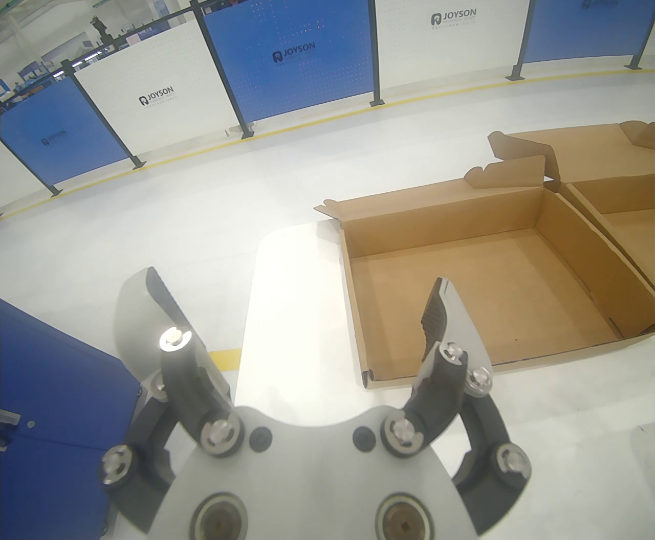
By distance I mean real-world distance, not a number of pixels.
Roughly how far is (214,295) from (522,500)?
4.709 ft

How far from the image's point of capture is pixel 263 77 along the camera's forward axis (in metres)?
2.438

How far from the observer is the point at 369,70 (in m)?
2.415

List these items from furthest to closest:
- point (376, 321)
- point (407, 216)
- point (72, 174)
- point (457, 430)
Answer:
point (72, 174)
point (407, 216)
point (376, 321)
point (457, 430)

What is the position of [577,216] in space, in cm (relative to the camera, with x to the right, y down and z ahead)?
(34.2, -7.0, 29.7)

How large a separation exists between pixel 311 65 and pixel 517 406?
10.036 feet

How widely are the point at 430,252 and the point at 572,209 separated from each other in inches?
7.46

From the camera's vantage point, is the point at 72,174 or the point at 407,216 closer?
the point at 407,216

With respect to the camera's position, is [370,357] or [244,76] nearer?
[370,357]

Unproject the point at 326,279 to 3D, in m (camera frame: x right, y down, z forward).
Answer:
(0.017, 0.016, 0.407)

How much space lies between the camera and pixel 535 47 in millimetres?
2211

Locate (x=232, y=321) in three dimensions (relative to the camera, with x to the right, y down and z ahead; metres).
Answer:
(-0.440, 0.266, 1.272)

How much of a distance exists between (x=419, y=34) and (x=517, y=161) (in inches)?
112.25

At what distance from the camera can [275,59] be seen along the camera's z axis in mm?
2313

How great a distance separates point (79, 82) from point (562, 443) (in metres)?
4.057

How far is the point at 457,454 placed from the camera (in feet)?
0.762

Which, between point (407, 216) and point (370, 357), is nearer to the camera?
point (370, 357)

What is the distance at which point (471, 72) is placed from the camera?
8.120 ft

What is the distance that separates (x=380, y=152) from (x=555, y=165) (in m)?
1.828

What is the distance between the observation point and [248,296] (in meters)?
1.352

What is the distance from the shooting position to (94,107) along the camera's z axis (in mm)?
2508

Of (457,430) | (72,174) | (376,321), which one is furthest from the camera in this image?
(72,174)

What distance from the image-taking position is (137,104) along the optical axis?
100.21 inches
